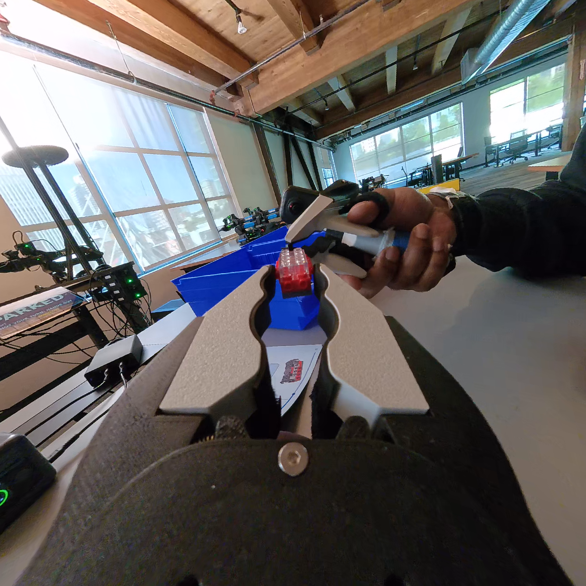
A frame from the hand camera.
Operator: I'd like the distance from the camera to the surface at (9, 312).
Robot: 101.8 centimetres.
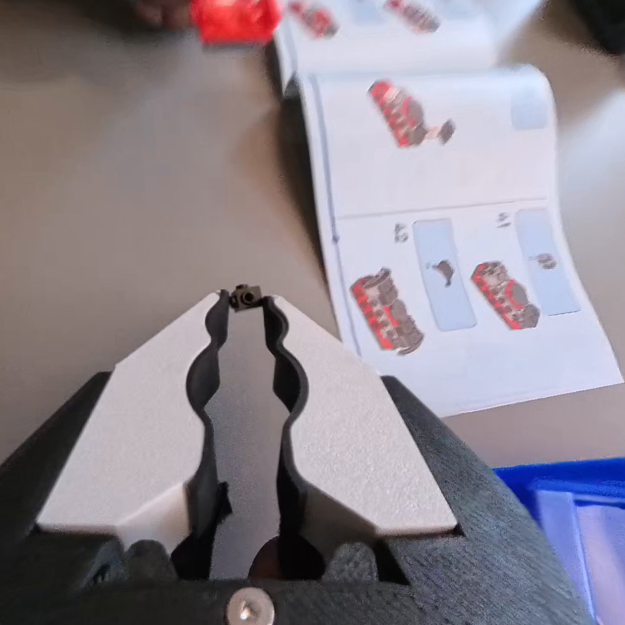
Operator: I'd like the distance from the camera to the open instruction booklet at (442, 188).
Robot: 21.7 centimetres.
